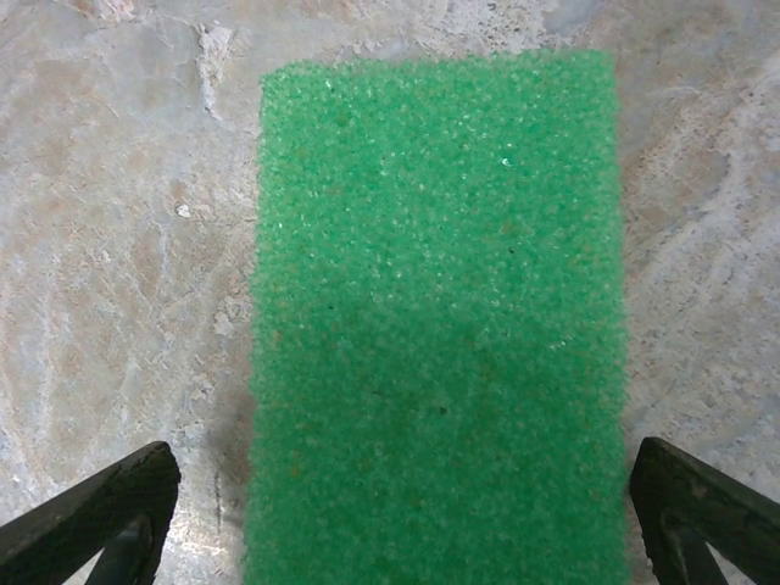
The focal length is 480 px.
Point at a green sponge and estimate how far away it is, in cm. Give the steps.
Position in the image: (440, 334)
Endpoints: (257, 318), (623, 318)
Apparent size = 623 - 257 = 366 px
Physical size ≈ 8.0 cm
Depth = focal length · physical size / apparent size = 480 · 8.0 / 366 = 10.5 cm
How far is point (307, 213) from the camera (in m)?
0.110
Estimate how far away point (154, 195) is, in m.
0.116
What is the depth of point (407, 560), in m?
0.099
